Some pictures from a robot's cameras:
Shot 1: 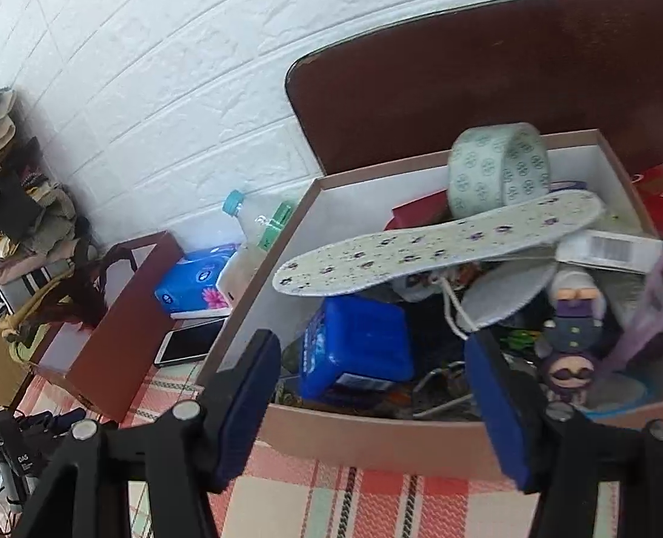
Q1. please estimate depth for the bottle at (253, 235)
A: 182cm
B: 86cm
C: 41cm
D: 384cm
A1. C

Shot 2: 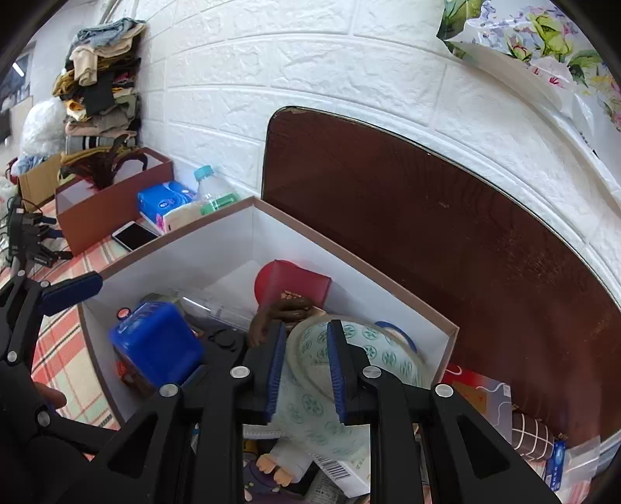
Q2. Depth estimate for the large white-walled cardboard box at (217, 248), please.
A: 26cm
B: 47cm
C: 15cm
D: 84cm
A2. A

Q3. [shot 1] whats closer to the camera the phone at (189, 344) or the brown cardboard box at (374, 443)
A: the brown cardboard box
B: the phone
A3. A

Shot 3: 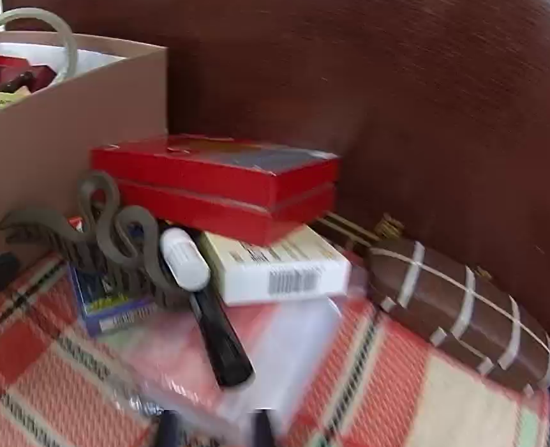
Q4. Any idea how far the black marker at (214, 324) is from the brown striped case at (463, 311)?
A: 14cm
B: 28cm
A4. A

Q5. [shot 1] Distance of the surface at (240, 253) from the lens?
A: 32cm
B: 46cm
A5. B

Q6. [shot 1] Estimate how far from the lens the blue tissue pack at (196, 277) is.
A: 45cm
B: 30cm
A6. A

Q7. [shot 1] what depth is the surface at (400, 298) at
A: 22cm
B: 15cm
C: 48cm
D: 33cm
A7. A

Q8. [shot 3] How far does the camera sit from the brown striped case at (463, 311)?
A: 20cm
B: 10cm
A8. A

